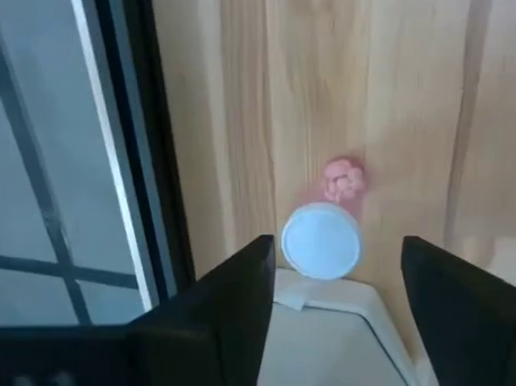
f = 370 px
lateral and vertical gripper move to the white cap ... 0.2 inches to the left, then 0.1 inches up
